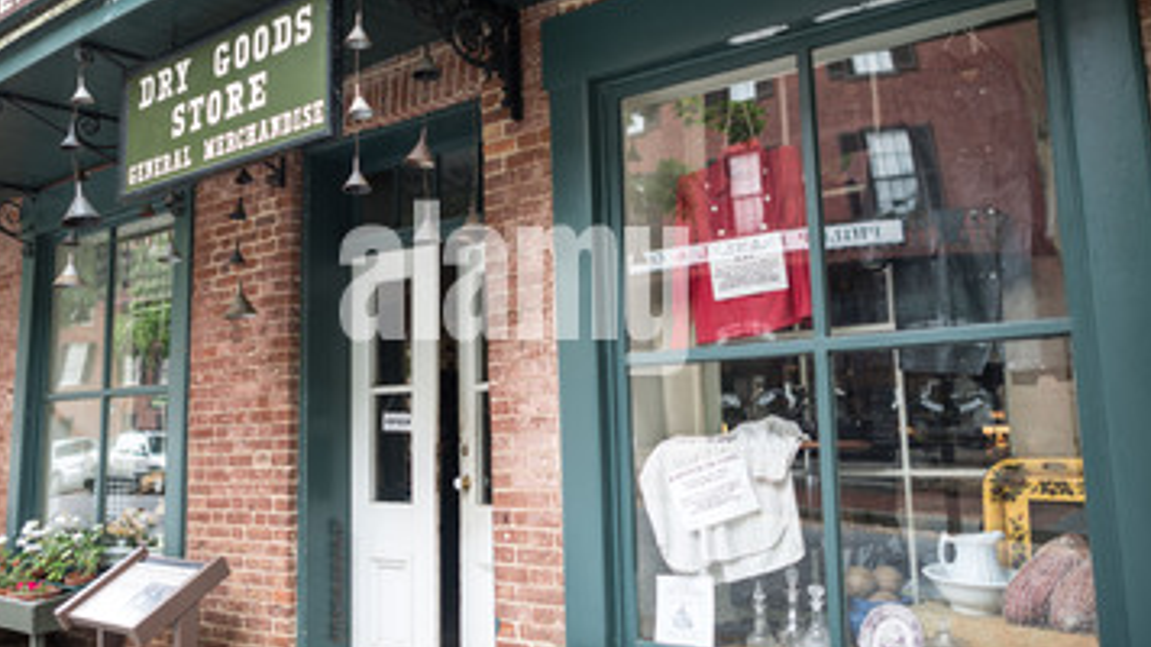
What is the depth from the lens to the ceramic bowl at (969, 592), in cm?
300.3
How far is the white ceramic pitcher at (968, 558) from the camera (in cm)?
302.3
